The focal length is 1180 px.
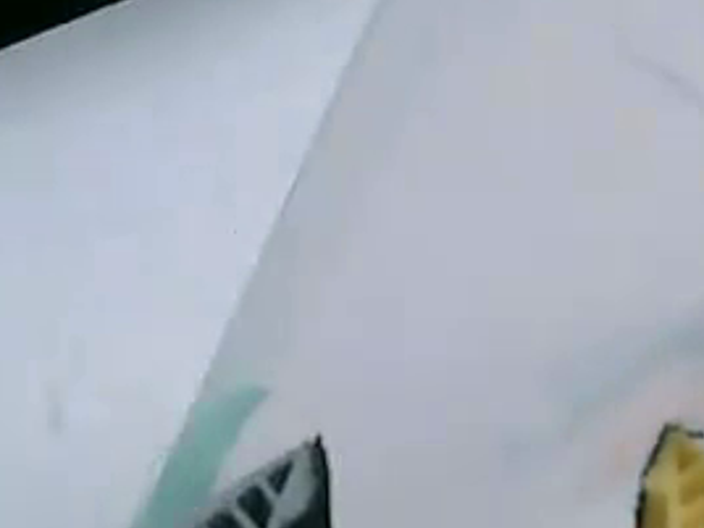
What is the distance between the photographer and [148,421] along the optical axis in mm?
380

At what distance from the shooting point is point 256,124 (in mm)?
473

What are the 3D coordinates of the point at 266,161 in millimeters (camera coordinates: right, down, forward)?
(-33, -39, 455)

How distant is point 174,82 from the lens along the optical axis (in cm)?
50.6

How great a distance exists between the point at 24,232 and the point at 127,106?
7.5 centimetres

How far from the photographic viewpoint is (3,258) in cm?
45.4

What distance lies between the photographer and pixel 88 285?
0.432 m

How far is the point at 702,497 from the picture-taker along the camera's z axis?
0.117 metres

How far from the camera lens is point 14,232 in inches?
18.26

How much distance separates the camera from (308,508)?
11.5 centimetres

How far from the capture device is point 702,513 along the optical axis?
11.5cm

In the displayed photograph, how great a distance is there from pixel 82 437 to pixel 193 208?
103 mm

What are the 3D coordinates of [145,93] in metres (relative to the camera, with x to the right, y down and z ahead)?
(-0.087, -0.072, 0.506)

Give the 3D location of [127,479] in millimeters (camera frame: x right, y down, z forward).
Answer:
(-69, 66, 366)
